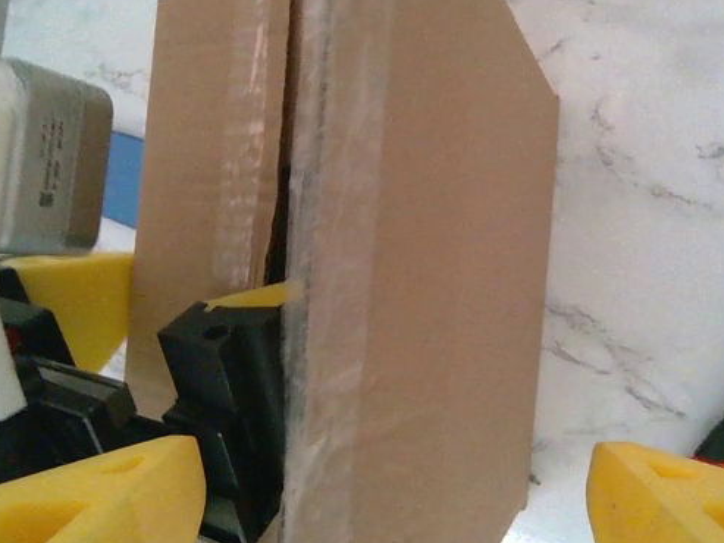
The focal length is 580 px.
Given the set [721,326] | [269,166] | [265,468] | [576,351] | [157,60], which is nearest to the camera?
[265,468]

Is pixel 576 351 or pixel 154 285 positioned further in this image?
pixel 576 351

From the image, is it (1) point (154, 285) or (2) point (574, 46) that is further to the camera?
(2) point (574, 46)

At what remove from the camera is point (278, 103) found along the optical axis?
0.645ft

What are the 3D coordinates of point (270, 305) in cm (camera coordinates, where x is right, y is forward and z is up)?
(-2.5, 16.2, -0.9)

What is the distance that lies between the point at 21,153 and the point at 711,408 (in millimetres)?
300

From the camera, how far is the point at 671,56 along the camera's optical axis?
0.29 metres

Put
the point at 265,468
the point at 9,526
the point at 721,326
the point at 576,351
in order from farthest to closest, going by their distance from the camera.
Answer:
the point at 576,351 > the point at 721,326 > the point at 265,468 > the point at 9,526

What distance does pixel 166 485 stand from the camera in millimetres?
85

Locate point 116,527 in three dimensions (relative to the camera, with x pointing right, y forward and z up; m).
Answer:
(-0.029, 0.071, -0.030)

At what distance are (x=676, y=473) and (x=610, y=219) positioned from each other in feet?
0.81

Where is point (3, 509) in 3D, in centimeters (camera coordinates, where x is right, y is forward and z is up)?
(-4.3, 7.3, -2.9)

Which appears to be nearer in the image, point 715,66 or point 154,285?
point 154,285

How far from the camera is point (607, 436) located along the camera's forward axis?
29.8 centimetres

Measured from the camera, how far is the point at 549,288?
31.5cm

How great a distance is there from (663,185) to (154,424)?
26.2 centimetres

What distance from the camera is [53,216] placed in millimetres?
137

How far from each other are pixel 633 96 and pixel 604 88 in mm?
16

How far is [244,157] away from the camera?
20.3cm

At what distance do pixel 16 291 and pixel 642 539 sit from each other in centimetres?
19.7

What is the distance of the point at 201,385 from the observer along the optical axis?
0.489 ft

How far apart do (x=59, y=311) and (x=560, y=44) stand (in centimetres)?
28.1

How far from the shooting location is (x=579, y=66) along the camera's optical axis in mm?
309
